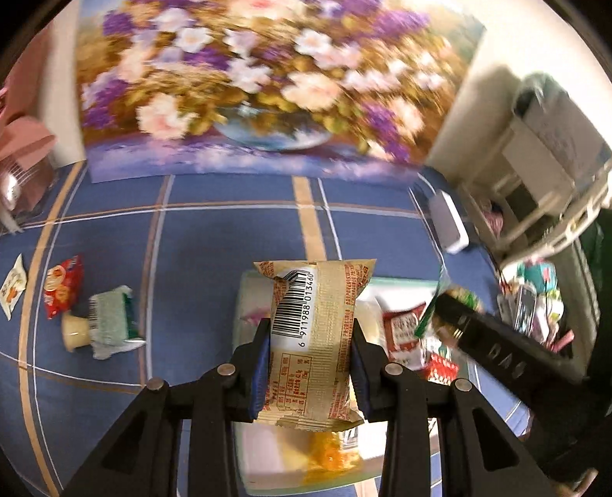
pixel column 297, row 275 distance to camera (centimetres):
11.0
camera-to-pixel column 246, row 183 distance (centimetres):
34.2
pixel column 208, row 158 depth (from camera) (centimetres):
31.5
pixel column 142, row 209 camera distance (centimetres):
27.4
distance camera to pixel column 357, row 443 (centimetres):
16.1
